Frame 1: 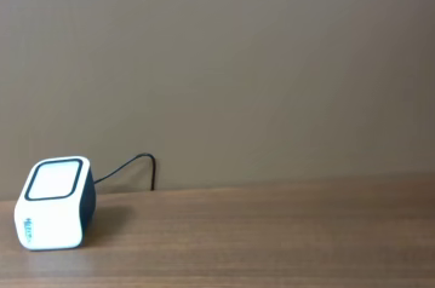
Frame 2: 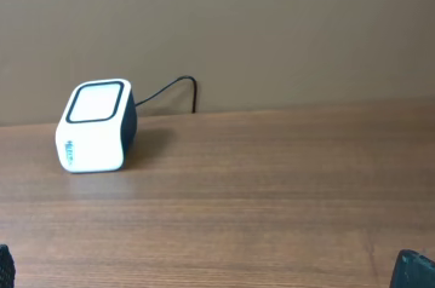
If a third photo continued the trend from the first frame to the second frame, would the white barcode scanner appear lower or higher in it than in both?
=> higher
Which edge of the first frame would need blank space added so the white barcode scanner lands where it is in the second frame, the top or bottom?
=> bottom
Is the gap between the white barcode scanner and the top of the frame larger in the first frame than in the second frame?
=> yes
